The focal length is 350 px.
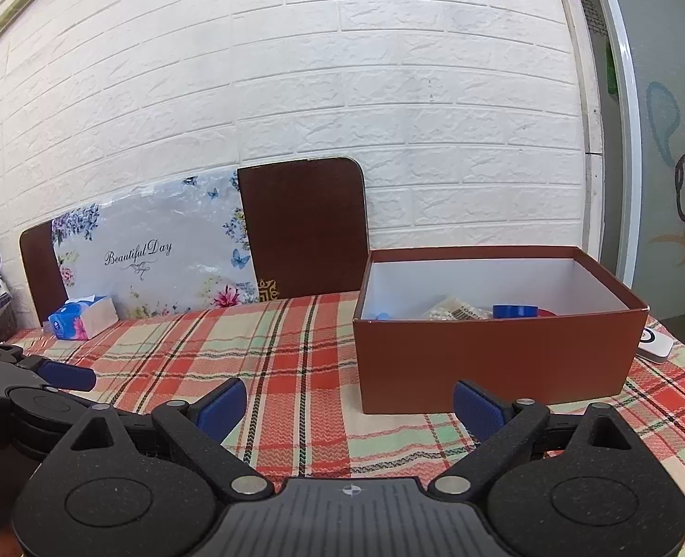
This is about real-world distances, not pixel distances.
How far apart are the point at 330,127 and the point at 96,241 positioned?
1.728 feet

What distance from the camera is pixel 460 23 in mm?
502

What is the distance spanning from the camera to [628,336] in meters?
0.242

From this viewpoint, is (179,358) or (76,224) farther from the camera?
(76,224)

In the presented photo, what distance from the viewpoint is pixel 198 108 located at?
1.809 ft

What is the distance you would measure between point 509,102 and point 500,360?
1.755ft

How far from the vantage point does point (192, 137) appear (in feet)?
1.859

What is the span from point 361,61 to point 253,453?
0.613m

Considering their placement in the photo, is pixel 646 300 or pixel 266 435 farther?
pixel 646 300

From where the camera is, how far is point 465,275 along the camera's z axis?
17.03 inches

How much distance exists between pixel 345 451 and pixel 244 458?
0.093 metres

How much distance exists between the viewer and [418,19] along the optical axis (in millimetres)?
502

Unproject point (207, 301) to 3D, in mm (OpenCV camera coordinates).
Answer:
(-262, 42, 638)

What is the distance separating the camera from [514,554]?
0.111 feet

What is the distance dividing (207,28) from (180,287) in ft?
1.687

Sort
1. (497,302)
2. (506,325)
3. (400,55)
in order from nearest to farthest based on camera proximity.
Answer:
(506,325) → (497,302) → (400,55)

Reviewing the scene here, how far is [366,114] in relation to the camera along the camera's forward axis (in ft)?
1.856

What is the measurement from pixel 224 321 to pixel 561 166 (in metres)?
0.717

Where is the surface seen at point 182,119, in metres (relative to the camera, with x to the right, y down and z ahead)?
(-0.302, -0.303, 0.555)

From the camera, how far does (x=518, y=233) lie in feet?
2.080

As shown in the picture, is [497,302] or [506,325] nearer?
[506,325]

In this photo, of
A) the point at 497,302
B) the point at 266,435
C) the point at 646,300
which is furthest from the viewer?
the point at 646,300

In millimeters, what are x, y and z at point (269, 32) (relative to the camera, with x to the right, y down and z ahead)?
(-137, -453, 508)
